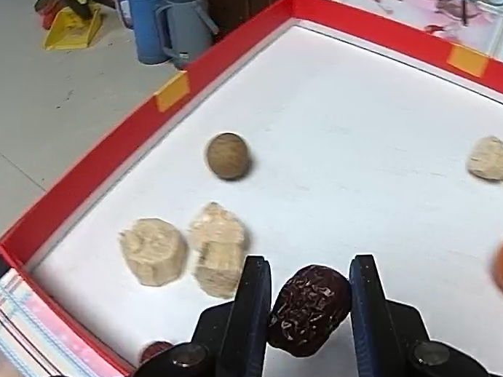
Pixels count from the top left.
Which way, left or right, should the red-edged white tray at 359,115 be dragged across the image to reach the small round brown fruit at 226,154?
left

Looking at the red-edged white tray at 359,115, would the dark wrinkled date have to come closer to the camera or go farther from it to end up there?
farther

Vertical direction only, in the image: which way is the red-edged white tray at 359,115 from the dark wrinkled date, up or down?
up

